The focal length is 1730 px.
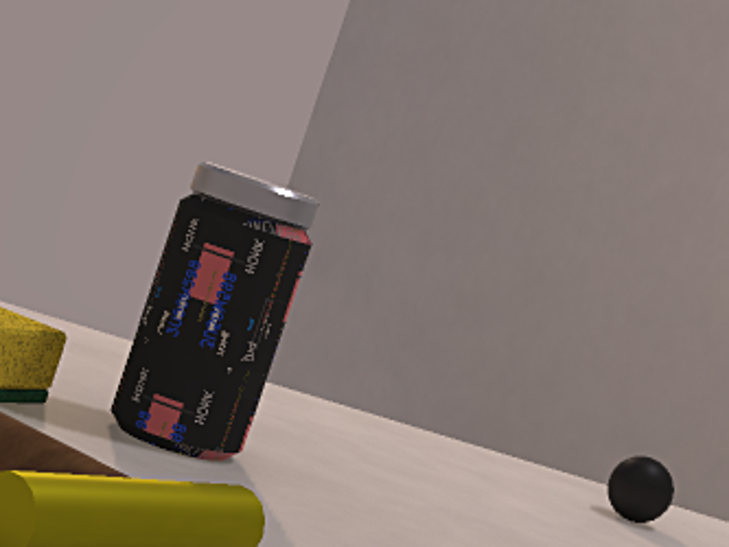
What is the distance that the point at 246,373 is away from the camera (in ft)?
2.546

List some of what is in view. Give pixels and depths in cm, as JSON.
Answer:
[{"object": "jar", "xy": [215, 313], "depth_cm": 76.5}]

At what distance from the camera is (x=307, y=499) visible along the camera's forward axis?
2.514ft

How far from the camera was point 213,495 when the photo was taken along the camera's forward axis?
1.928 feet

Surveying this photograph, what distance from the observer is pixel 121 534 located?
1.789 feet

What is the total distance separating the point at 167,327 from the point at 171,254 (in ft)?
0.107

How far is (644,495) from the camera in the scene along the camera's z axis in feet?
3.284

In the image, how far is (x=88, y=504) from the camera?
53.4cm

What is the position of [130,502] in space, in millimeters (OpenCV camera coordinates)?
(-74, 72, 550)

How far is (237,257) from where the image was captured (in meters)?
0.764

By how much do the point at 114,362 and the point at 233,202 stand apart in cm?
24.3

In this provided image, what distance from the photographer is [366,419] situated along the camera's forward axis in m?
1.086

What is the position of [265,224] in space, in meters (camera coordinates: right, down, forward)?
(-0.043, -0.022, 0.768)
